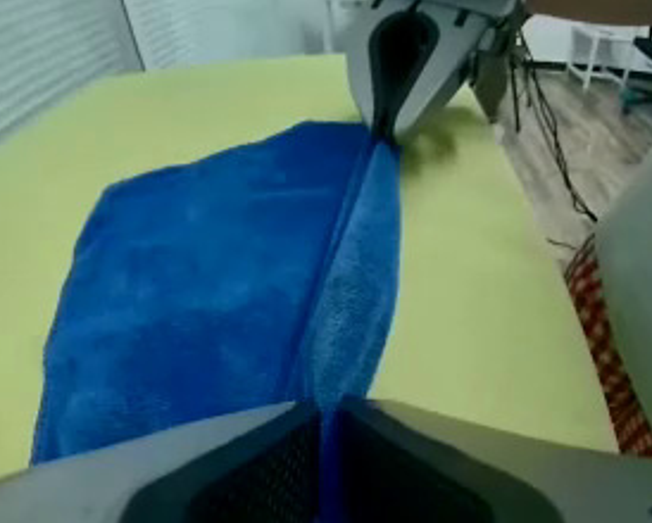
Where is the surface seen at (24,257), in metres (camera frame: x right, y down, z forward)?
(-0.211, 0.002, 0.209)

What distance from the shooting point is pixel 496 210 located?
20.5 centimetres

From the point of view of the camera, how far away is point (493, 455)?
0.074 m

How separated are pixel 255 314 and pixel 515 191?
17.9 centimetres

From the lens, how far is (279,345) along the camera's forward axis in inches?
5.91

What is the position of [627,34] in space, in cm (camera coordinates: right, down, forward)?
(248.5, -177.4, 207.6)

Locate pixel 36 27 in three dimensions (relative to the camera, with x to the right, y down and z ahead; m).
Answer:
(-0.451, -0.353, 0.392)

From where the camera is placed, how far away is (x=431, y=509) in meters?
0.072

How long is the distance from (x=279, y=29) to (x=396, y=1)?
1.621m

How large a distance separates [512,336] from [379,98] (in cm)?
16.3

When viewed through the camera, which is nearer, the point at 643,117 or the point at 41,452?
the point at 41,452

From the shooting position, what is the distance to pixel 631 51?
2.175 metres

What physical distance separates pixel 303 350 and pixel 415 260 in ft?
0.252

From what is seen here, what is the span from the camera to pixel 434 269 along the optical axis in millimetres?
179

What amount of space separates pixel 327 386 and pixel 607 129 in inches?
103.97

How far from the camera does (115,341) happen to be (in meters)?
0.154

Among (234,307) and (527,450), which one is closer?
(527,450)

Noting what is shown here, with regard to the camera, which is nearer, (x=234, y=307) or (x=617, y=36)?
(x=234, y=307)

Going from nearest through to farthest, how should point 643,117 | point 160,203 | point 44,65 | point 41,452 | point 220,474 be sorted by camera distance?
1. point 220,474
2. point 41,452
3. point 160,203
4. point 44,65
5. point 643,117

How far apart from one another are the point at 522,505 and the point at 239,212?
0.196 m

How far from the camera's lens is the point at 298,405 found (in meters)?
0.108

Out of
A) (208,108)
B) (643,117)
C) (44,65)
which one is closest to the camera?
(208,108)

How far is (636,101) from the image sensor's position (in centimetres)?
203.8
